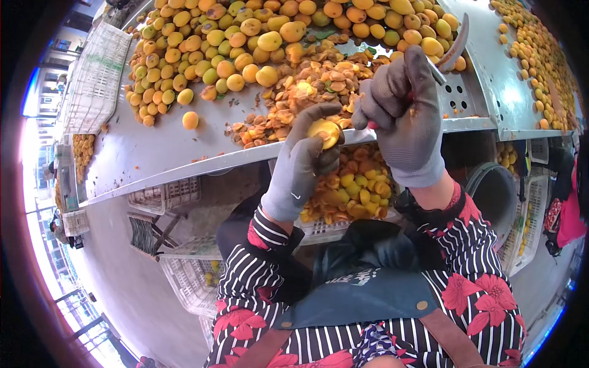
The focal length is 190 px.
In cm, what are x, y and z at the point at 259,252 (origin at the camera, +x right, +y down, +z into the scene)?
(-6.8, 11.1, 26.0)

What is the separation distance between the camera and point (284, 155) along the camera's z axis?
0.743 ft

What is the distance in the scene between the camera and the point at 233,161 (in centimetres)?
33.6

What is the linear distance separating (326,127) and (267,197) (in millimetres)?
119

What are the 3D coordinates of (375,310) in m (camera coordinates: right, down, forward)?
(0.095, 0.182, 0.198)

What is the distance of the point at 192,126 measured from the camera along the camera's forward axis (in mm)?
373

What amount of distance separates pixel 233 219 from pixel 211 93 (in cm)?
28.9

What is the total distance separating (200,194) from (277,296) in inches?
29.48

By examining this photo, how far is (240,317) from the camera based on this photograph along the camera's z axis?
0.203m

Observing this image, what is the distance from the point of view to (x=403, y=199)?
0.837ft

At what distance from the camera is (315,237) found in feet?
1.770

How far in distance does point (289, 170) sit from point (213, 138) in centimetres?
32.3

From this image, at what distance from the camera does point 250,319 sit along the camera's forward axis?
0.614 ft

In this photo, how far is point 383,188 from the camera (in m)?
0.502

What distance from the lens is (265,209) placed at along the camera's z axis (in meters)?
0.245

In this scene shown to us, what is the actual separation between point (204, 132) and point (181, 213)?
0.712 metres

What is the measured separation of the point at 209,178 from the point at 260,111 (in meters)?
0.641

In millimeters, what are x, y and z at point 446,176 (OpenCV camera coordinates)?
(171, -1, 181)
